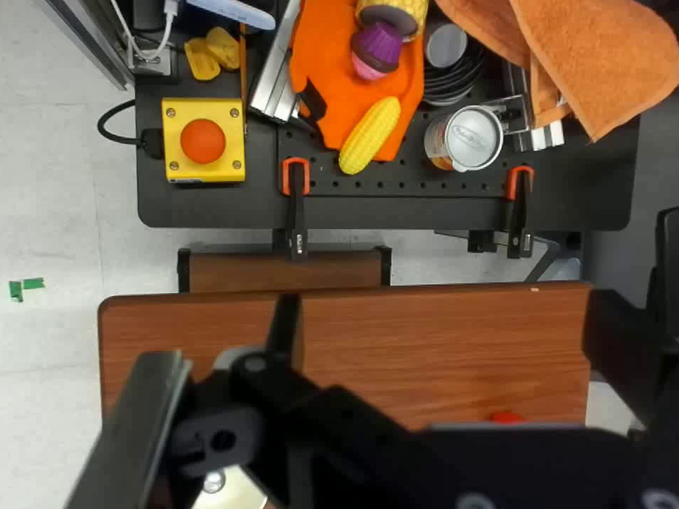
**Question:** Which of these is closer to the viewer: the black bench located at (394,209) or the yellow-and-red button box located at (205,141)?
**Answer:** the yellow-and-red button box

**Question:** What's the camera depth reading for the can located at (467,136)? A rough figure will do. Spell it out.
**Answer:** fifty-four centimetres

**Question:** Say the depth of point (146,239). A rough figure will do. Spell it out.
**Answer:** one hundred twenty-five centimetres

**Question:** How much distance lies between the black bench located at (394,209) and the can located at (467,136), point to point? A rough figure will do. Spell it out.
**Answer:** twelve centimetres

